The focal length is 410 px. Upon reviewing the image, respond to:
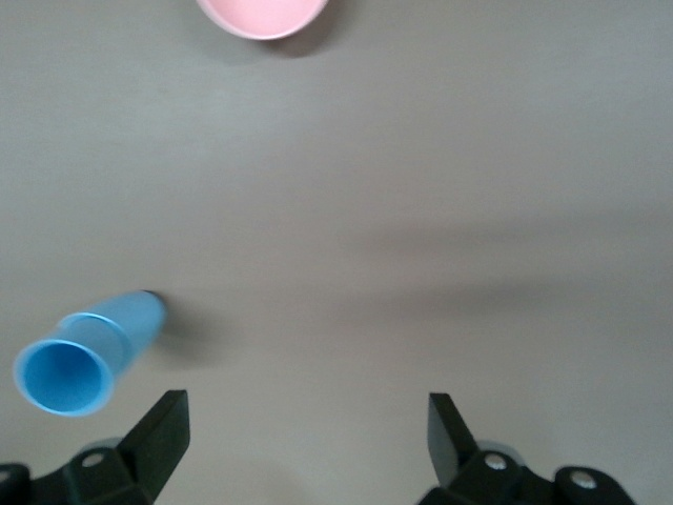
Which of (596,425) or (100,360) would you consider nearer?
(100,360)

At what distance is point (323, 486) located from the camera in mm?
575

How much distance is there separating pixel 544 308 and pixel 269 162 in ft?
1.223

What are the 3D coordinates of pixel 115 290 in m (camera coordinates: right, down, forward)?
(-0.284, 0.047, 0.512)

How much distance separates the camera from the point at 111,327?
41.1 cm

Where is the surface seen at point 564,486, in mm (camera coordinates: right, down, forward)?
(52, 54, 94)

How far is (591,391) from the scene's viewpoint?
52.0 centimetres

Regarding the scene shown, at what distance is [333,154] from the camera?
18.10 inches

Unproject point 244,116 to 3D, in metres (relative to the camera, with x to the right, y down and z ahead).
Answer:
(-0.106, -0.154, 0.453)

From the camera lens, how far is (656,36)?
417mm

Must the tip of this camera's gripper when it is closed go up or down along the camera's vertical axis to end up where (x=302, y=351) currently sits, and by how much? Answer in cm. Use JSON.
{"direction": "down", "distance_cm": 6.6}

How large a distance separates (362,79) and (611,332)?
1.404 ft

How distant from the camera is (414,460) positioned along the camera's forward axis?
557mm

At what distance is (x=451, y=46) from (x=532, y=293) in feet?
0.973

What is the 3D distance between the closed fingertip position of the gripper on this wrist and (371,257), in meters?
0.332

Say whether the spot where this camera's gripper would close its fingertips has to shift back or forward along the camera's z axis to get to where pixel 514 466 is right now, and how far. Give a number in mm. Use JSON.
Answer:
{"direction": "back", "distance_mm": 62}

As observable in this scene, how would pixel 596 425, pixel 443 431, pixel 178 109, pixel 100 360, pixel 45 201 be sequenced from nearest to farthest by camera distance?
pixel 443 431
pixel 100 360
pixel 178 109
pixel 45 201
pixel 596 425

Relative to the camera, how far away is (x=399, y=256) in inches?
19.13

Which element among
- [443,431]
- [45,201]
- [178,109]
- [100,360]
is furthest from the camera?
[45,201]

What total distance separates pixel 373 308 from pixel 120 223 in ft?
1.067

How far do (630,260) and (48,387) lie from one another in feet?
2.073

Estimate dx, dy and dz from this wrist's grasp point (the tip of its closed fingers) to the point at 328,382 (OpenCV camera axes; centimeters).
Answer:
(-0.3, 10.8, 36.9)

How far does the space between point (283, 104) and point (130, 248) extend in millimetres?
255

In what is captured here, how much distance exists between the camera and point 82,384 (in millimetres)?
397

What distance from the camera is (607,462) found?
546 mm

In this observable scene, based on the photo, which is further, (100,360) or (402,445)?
(402,445)

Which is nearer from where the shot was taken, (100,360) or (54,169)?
(100,360)
